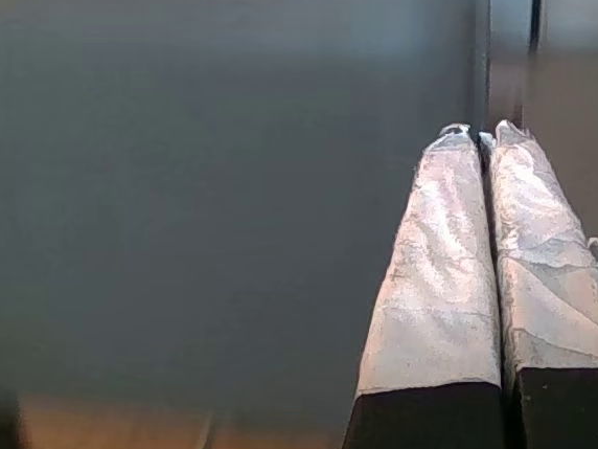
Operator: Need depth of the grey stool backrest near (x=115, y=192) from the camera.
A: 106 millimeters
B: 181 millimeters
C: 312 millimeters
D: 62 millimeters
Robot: C: 312 millimeters
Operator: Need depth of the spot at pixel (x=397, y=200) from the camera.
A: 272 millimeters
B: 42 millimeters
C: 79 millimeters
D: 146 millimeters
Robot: A: 272 millimeters
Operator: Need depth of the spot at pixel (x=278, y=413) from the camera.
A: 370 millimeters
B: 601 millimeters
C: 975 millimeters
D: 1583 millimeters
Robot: A: 370 millimeters
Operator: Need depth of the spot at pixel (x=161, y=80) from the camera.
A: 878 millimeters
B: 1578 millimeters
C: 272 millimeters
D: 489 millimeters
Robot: C: 272 millimeters
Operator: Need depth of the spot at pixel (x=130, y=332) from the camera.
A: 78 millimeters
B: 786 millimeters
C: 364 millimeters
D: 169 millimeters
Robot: C: 364 millimeters
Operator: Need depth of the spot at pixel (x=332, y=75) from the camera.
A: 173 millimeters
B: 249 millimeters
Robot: B: 249 millimeters
